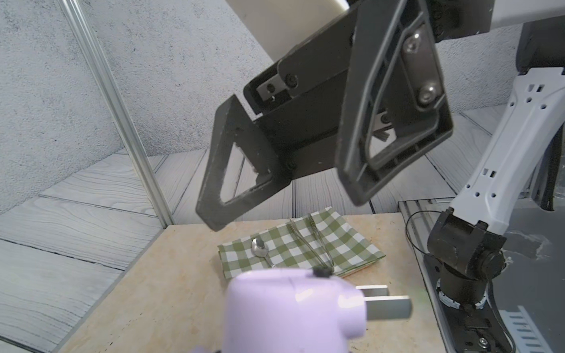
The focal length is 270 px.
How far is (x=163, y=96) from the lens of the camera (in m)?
0.736

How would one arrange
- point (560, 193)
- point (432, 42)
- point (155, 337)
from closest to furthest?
1. point (432, 42)
2. point (155, 337)
3. point (560, 193)

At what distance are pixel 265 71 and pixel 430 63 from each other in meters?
0.093

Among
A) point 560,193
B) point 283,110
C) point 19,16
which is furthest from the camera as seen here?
point 560,193

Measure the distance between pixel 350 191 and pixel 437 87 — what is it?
72 mm

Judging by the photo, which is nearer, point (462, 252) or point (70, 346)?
point (462, 252)

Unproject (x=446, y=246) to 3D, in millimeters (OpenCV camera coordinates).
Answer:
(236, 96, 383)

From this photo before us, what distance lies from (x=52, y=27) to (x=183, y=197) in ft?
1.568

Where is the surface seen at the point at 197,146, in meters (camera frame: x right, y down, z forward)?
(-0.245, -0.076, 0.782)

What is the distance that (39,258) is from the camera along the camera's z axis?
0.511 m

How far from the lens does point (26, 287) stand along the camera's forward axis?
1.564ft

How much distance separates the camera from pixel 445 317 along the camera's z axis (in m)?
0.407

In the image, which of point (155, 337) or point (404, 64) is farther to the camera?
point (155, 337)

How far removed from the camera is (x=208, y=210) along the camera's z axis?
13.0 cm

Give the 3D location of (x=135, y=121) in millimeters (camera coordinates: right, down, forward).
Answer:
(-425, -144, 784)

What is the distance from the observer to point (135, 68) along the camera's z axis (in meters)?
0.720

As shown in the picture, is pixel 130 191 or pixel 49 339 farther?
pixel 130 191

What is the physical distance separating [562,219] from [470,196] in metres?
0.376

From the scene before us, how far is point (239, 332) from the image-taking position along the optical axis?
0.065 metres

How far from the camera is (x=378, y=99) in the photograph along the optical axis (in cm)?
9.9

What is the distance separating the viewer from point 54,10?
631 mm

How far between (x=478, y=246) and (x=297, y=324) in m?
0.394

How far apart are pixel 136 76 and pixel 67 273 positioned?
482 mm
